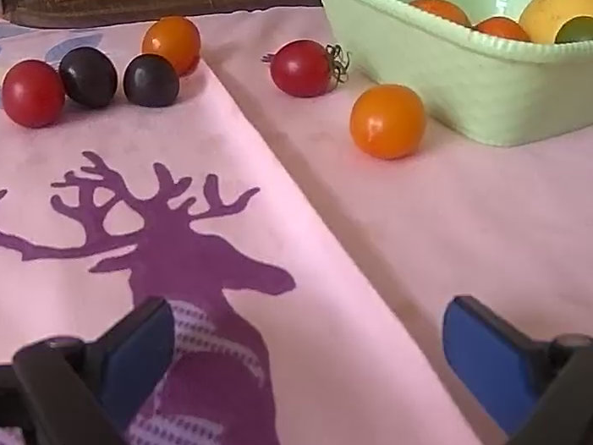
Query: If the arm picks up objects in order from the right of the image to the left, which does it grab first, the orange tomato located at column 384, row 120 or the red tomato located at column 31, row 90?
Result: the orange tomato
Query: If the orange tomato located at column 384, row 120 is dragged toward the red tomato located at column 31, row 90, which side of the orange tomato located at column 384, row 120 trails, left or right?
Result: right
